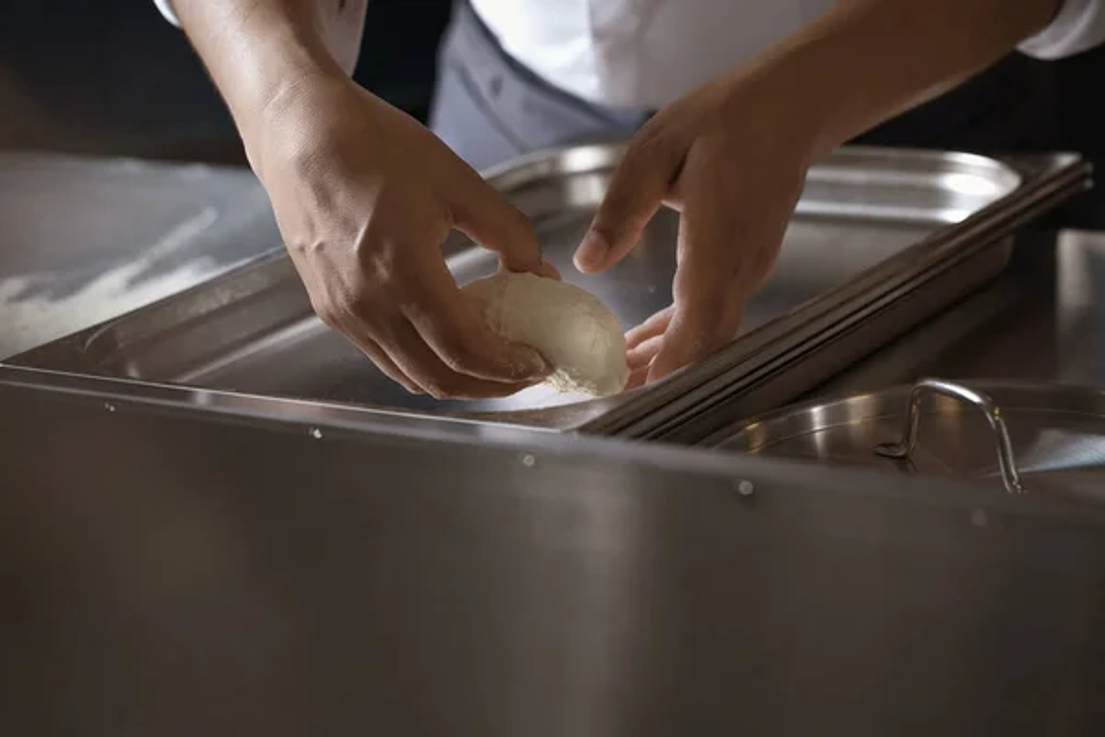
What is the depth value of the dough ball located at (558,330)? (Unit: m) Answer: 1.121 m
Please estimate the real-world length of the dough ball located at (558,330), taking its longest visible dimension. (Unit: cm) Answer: 9.0 cm
